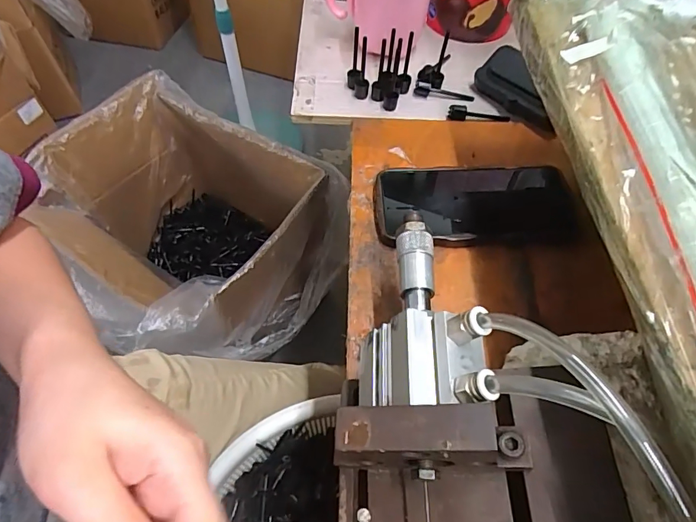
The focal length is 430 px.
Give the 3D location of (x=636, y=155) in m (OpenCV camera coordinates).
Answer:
(0.141, -0.051, 0.216)

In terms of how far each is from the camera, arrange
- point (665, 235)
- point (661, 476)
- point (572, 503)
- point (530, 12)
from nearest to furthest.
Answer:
point (661, 476), point (665, 235), point (572, 503), point (530, 12)

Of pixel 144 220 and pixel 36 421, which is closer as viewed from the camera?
pixel 36 421

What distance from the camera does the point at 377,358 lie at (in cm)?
24.3

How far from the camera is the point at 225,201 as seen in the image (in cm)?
111.6

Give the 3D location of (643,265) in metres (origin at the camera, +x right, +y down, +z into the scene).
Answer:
(0.128, 0.002, 0.191)

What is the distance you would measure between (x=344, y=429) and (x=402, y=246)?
0.125 m

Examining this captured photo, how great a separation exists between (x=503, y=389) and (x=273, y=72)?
1.614m

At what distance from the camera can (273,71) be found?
1.584 meters

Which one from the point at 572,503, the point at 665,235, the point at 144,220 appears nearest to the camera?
the point at 665,235

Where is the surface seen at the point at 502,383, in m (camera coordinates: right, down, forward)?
(0.070, 0.055, 0.196)

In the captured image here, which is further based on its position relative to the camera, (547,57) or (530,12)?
(530,12)

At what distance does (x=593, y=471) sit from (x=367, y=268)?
7.91 inches

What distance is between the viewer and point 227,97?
5.224ft

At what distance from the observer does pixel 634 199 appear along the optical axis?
20.6 centimetres

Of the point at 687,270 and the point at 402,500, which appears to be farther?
the point at 402,500

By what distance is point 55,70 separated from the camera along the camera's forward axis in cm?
137.3

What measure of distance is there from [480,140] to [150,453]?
387 millimetres

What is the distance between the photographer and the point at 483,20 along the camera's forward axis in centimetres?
50.1

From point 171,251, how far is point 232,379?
2.259 ft

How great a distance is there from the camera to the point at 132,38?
1.650 metres

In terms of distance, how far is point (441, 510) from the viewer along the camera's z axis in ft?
0.753

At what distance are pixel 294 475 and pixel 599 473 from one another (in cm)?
30.6
